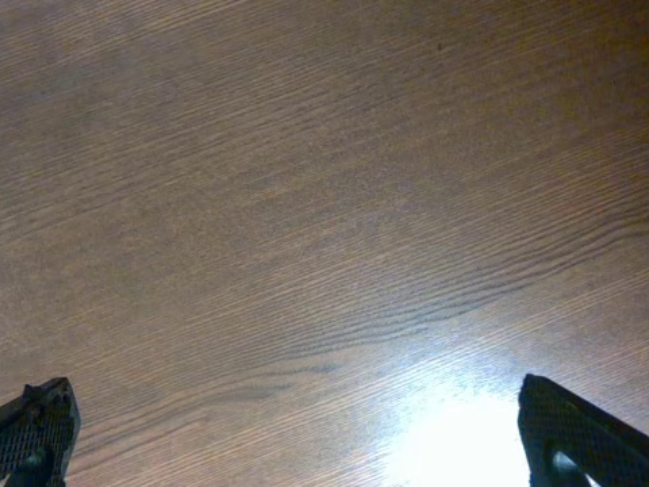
What is the depth value of the spot at pixel <212, 130>?
(A) 3 in (B) 12 in (C) 2 in (D) 6 in
Answer:
B
Estimate the camera's range to the spot at pixel <552, 195>.
(A) 14 in (B) 9 in (C) 21 in (D) 6 in
Answer:
A
Give me the depth of the spot at pixel <423, 61>.
(A) 9 in (B) 32 in (C) 21 in (D) 13 in
Answer:
D
At what distance from the camera does the spot at pixel <550, 43> appear?
(A) 7 in (B) 27 in (C) 4 in (D) 14 in
Answer:
D
Find the depth of the spot at pixel <245, 158>.
(A) 51 in (B) 103 in (C) 13 in (D) 25 in
Answer:
C
Depth to the spot at pixel <181, 315>, please.
(A) 58 in (B) 6 in (C) 27 in (D) 12 in
Answer:
D
